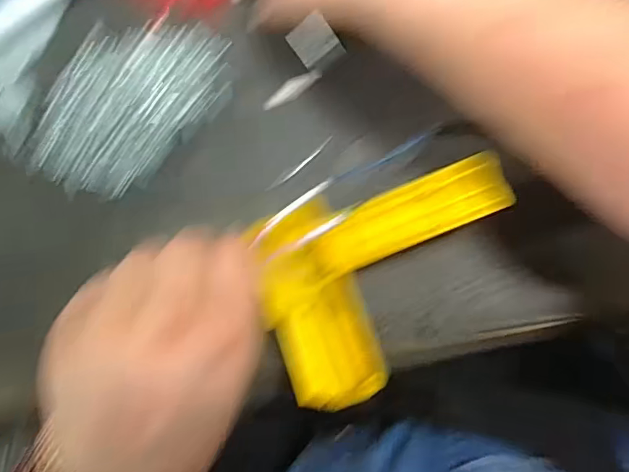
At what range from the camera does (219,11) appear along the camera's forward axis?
0.339 meters

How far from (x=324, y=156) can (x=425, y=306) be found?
0.117 meters

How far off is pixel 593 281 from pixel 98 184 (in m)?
0.317

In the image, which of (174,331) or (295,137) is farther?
(295,137)

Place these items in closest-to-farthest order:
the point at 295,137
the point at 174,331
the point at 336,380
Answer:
the point at 174,331 → the point at 336,380 → the point at 295,137

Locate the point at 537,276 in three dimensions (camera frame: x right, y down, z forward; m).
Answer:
(0.133, 0.024, 0.288)

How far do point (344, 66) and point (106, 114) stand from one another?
0.166 metres

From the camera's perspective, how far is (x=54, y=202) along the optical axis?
12.45 inches

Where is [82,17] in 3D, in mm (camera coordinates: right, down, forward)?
(-164, -155, 344)

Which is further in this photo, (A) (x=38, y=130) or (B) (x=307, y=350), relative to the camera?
(A) (x=38, y=130)

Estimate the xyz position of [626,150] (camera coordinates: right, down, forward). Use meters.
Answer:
(0.132, -0.036, 0.204)

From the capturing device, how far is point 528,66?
0.688 feet

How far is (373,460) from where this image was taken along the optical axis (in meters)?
0.234

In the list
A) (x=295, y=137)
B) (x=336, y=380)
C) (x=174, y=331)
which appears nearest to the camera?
(x=174, y=331)

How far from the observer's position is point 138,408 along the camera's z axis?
0.586 ft

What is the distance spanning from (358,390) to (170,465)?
126 millimetres

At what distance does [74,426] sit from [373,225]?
17.8 centimetres

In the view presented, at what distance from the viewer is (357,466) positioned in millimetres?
234

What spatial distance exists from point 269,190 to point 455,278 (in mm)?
132

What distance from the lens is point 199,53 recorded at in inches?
13.01

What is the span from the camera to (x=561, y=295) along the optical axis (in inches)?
11.11

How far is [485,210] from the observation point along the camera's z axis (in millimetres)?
262
